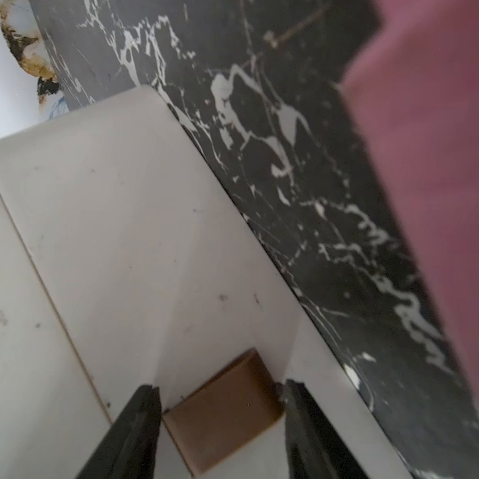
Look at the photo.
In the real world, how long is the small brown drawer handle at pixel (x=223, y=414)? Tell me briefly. I make the small brown drawer handle at pixel (x=223, y=414) about 3.7 cm.
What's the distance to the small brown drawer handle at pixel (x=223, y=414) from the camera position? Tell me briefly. Its depth is about 10.1 cm.
